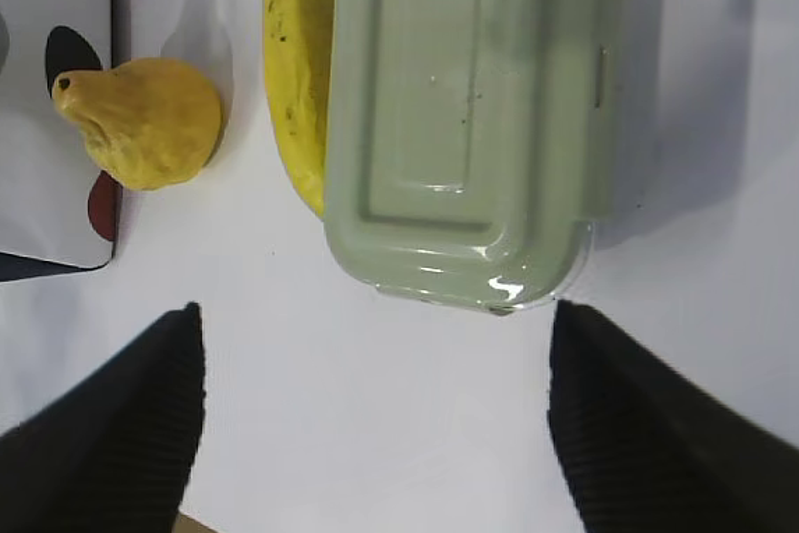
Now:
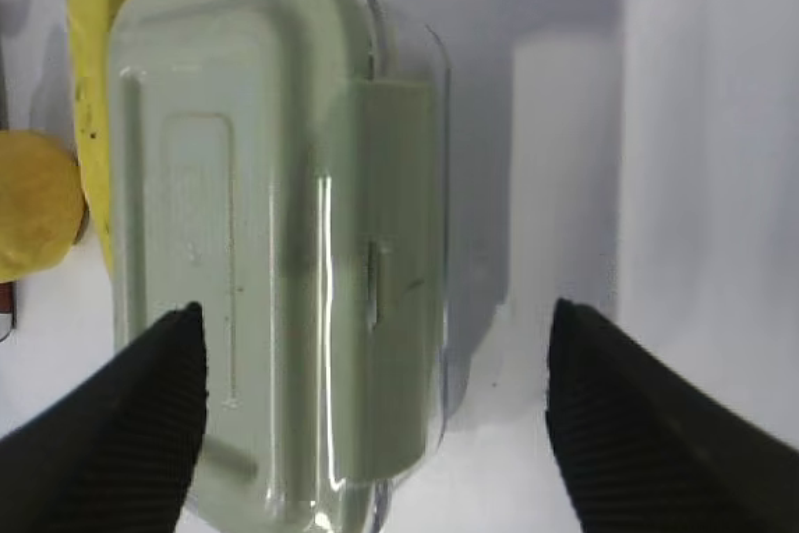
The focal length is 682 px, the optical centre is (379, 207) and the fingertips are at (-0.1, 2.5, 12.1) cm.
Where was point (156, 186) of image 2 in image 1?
[401, 34]
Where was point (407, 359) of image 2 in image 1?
[612, 140]
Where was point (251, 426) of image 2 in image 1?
[485, 197]
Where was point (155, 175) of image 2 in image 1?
[395, 27]
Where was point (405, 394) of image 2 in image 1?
[610, 165]
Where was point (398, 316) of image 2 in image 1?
[609, 107]
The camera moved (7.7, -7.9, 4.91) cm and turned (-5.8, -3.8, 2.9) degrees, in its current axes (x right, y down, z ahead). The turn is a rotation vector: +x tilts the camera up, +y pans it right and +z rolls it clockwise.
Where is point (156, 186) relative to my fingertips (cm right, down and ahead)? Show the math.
Same point in image 1: (401, 34)
Lens distortion: small
Corrected for the turn = (401, 34) rotated by (5.8, 3.8, -2.9) degrees = (437, -45)
Shift in x = 437 - 156 = 281 px
Pixels from centre = 437 - 379 = 58 px
Depth = (focal length * move right - pixels from centre * move ahead) / shift = (682 * 7.7 - 58 * 4.91) / 281 = (5251.4 - 284.78) / 281 = 4966.62 / 281 = 17.7 cm
Right of the camera = (x - centre x) * depth / focal length = (156 - 379) * 17.7 / 682 = -5.8 cm
Down from the camera = (y - centre y) * depth / focal length = (186 - 207) * 17.7 / 682 = -0.5 cm
From the fingertips = (right, down, depth) - fingertips = (-5.8, -0.5, 17.7) - (-0.1, 2.5, 12.1) = (-5.7, -3.0, 5.6) cm
Between the fingers? no
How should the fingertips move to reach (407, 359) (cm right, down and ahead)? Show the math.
Same point in image 1: (612, 140)
Lens distortion: small
Corrected for the turn = (612, 140) rotated by (5.8, 3.8, -2.9) degrees = (662, 53)
Shift in y = 53 - 359 = -306 px
Pixels from centre = 53 - 207 = -154 px
Depth = (focal length * move down - pixels from centre * move ahead) / shift = (682 * (-7.9) - (-154) * 4.91) / (-306) = (-5387.8 - (-756.14)) / (-306) = -4631.66 / (-306) = 15.1 cm
Right of the camera = (x - centre x) * depth / focal length = (407 - 379) * 15.1 / 682 = 0.6 cm
Down from the camera = (y - centre y) * depth / focal length = (359 - 207) * 15.1 / 682 = 3.4 cm
From the fingertips = (right, down, depth) - fingertips = (0.6, 3.4, 15.1) - (-0.1, 2.5, 12.1) = (0.7, 0.9, 3.0) cm
Between the fingers? no
